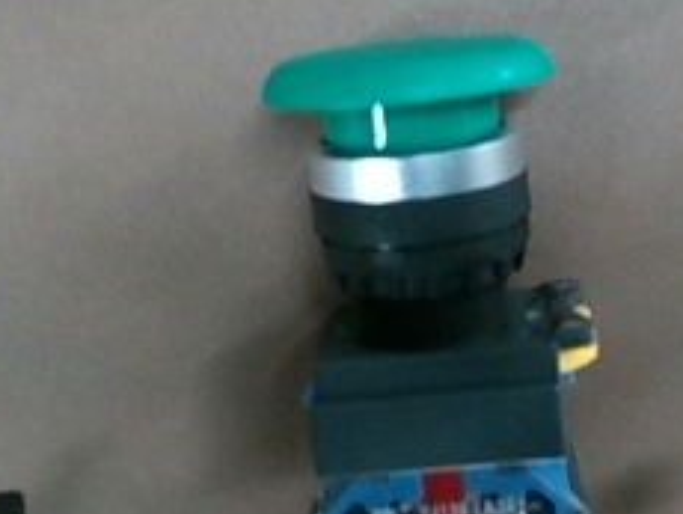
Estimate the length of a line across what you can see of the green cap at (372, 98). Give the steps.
Physical size ~ 3.2 cm
Edges: (268, 105), (517, 89)
Size in pixels = sqrt((517 - 268)**2 + (105 - 89)**2) = 250 px
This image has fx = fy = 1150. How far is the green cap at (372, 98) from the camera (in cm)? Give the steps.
Depth = focal length * physical size / size in pixels = 1150 * 3.2 / 250 = 14.7 cm
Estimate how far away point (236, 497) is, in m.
0.175
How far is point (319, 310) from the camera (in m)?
0.174
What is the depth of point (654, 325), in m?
0.172
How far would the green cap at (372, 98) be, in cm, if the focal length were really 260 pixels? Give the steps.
Depth = focal length * physical size / size in pixels = 260 * 3.2 / 250 = 3.3 cm
